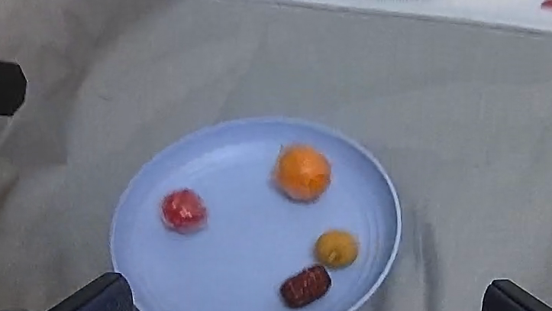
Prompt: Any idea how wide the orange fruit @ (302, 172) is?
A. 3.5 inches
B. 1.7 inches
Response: B. 1.7 inches

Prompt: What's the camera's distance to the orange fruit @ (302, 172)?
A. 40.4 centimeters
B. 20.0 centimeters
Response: A. 40.4 centimeters

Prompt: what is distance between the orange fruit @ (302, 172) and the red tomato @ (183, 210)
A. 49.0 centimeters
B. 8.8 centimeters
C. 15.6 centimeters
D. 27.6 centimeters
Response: B. 8.8 centimeters

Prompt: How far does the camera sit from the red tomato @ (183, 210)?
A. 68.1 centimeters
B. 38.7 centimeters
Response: B. 38.7 centimeters

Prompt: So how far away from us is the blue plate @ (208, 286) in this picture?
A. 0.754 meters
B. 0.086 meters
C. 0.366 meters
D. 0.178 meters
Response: C. 0.366 meters

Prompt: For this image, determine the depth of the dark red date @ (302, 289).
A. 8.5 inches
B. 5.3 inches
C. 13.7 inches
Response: C. 13.7 inches

